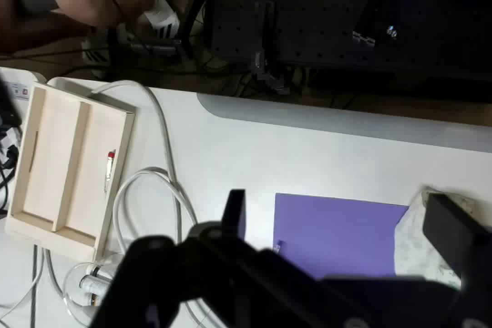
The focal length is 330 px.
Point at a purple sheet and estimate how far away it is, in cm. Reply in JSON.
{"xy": [334, 231], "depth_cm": 51.2}
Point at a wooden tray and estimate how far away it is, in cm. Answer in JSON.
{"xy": [77, 129], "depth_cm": 59.1}
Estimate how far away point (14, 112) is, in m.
0.64
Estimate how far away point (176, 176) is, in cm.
57.0
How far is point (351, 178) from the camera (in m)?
0.50
